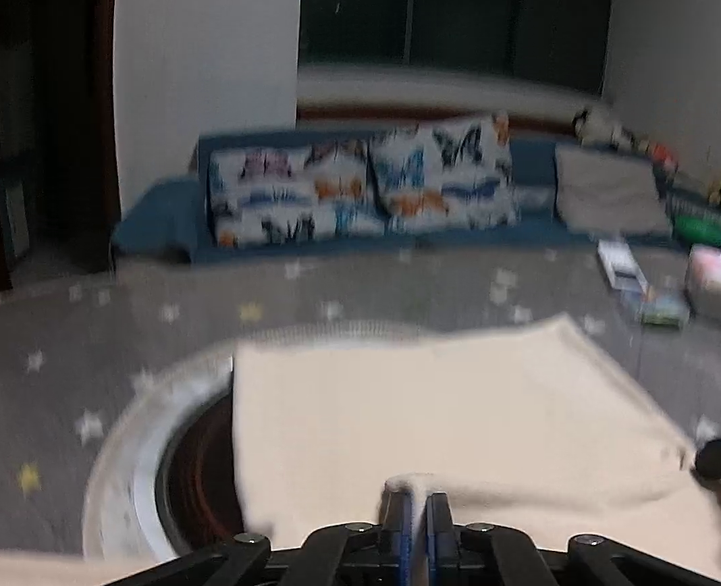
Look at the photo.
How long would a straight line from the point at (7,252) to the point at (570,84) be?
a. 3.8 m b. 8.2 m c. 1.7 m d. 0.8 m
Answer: a. 3.8 m
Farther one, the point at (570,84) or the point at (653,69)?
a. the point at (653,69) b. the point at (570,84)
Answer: b. the point at (570,84)
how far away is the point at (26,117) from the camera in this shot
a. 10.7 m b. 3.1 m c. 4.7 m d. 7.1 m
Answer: b. 3.1 m
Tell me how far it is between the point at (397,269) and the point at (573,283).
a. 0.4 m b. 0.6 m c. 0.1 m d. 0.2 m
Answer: d. 0.2 m
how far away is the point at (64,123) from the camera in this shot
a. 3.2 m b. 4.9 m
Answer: a. 3.2 m
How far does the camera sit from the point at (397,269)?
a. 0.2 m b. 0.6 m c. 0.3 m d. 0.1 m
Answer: b. 0.6 m
